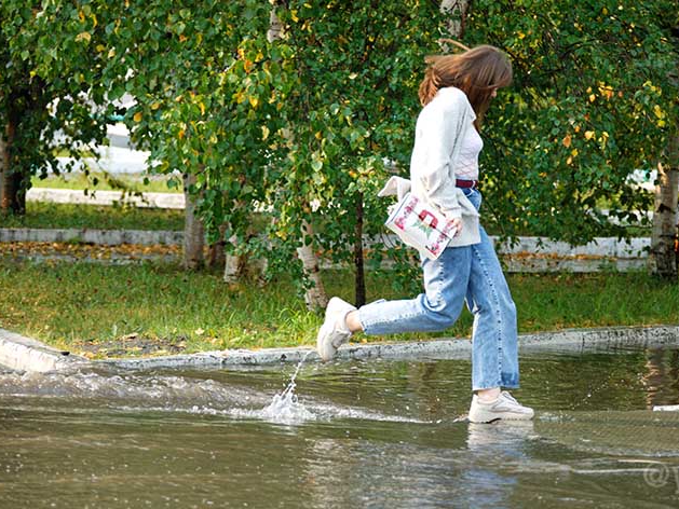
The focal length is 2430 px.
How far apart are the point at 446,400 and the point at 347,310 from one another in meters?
1.88

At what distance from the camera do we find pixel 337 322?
1285 cm

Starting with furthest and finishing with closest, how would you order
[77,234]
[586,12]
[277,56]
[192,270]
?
1. [77,234]
2. [192,270]
3. [586,12]
4. [277,56]

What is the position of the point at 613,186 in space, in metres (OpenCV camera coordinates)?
(2.57, -0.64, 22.75)

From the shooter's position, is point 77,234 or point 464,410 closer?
point 464,410

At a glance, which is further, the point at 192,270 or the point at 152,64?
the point at 192,270

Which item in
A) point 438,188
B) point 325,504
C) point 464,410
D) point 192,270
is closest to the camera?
point 325,504

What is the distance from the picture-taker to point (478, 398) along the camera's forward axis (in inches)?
494

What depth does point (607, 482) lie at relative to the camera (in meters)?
10.0

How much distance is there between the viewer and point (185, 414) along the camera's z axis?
499 inches

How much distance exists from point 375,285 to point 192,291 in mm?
2745

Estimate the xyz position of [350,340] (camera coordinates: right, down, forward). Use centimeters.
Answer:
(8, 64, 1812)

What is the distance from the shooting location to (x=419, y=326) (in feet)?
40.8

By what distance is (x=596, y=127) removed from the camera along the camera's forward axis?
1861 cm

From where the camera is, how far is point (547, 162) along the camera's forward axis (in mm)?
18573

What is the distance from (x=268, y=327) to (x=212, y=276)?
23.9ft

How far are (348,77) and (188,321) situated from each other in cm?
240

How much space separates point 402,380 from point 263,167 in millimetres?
3426

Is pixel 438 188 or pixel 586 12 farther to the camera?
pixel 586 12

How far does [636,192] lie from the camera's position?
2721cm

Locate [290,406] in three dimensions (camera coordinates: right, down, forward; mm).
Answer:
(-263, 821, 13163)

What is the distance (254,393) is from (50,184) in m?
40.3

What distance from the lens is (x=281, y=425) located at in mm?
12245
